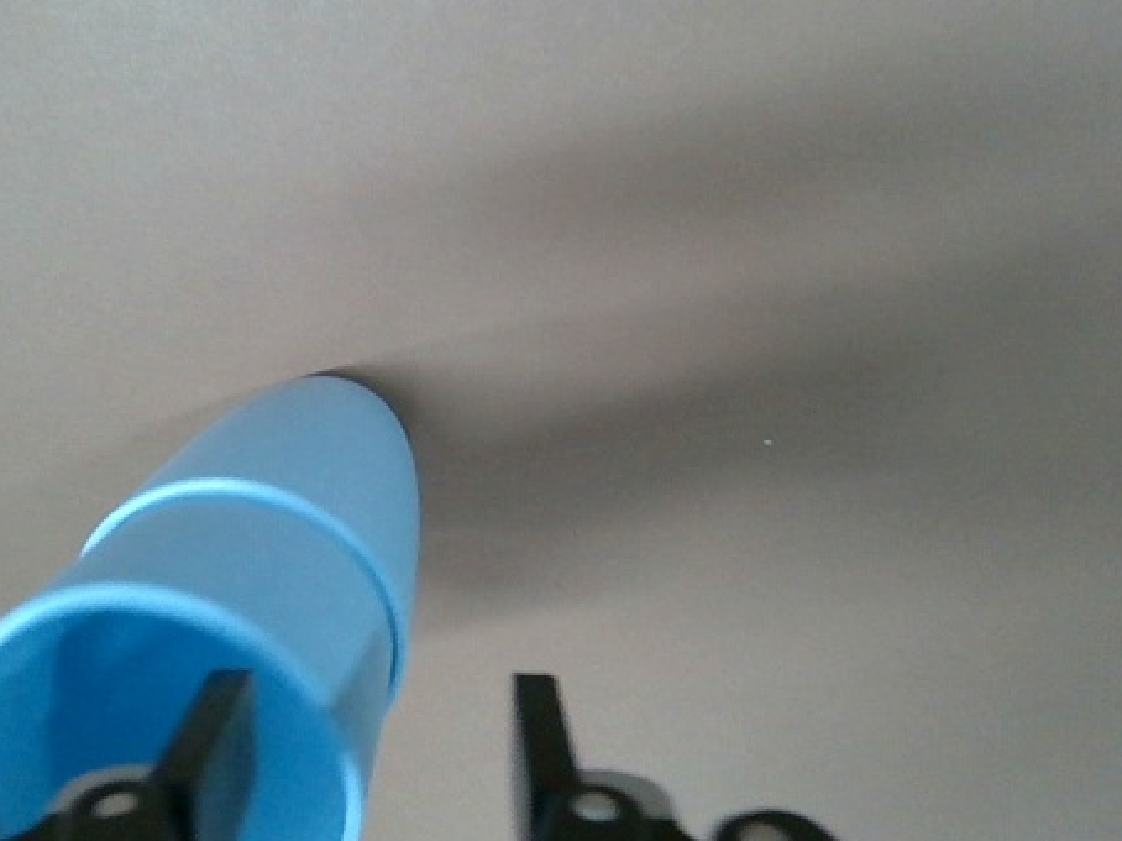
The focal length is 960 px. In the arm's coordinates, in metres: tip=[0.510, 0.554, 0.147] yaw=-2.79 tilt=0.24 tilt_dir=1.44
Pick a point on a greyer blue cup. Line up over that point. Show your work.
Greyer blue cup: pixel (260, 557)
Spot straight below the gripper: (465, 414)
Error right in the picture ≈ -0.026 m
Error up in the picture ≈ 0.021 m (measured parallel to the ground, though from here the point appears below the landing spot)
Picture right, in the arm's axes = (cos(yaw), sin(yaw)) = (cos(-2.79), sin(-2.79)) = (-0.939, -0.344)
Picture up, in the arm's axes = (-sin(yaw), cos(yaw)) = (0.344, -0.939)
Move = error right × picture right + error up × picture up = -0.026 × (-0.939, -0.344) + 0.021 × (0.344, -0.939) = (0.032, -0.011) m
Goal = tip + move = (0.510, 0.554) + (0.032, -0.011) = (0.542, 0.543) m
Distance to move = √(0.032² + (-0.011)²) = 0.034 m
Lined up to begin with (within 0.02 m)? 0.034 ≥ 0.02, so no
